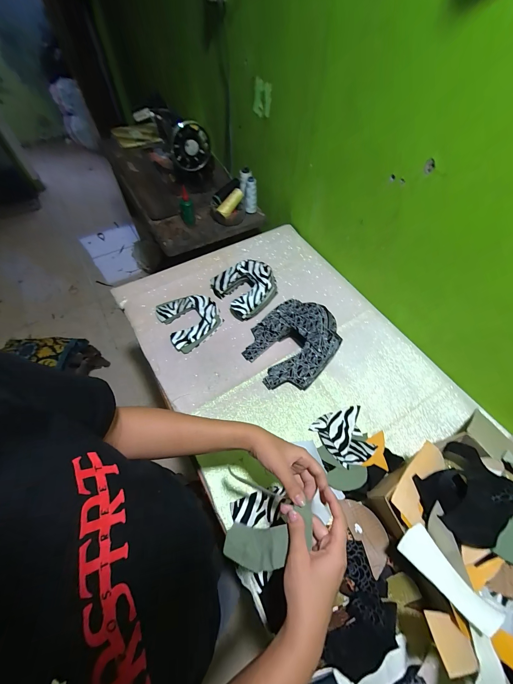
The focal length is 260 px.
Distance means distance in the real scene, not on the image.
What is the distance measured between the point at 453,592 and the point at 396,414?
0.302 metres

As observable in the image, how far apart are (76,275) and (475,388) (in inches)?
83.59

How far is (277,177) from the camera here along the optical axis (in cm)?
83.3

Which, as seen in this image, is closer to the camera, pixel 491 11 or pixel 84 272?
pixel 491 11

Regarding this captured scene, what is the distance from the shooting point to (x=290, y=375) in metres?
0.598

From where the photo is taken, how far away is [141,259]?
5.593 ft

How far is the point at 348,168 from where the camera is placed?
713mm

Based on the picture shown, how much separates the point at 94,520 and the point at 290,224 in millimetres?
951

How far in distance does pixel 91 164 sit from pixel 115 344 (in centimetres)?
176.6

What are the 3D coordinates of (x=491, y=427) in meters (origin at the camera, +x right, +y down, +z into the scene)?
(0.507, 0.185, 0.563)

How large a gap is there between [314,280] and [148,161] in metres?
0.852

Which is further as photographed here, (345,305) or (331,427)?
(345,305)

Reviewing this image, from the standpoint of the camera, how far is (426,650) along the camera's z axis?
387 mm

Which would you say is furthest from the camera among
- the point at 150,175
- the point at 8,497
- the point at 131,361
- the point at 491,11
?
the point at 131,361

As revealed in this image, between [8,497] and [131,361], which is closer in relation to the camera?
[8,497]

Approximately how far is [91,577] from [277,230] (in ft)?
3.016

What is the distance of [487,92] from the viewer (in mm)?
383

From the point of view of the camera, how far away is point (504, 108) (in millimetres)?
377

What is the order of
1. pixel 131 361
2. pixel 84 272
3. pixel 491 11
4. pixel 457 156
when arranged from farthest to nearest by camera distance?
pixel 84 272
pixel 131 361
pixel 457 156
pixel 491 11

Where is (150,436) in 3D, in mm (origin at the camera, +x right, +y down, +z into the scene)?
(-147, 131, 364)

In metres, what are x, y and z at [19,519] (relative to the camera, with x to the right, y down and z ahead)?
(-0.134, 0.101, 0.148)

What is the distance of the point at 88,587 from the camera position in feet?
0.516

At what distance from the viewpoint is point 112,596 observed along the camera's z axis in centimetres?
16.4
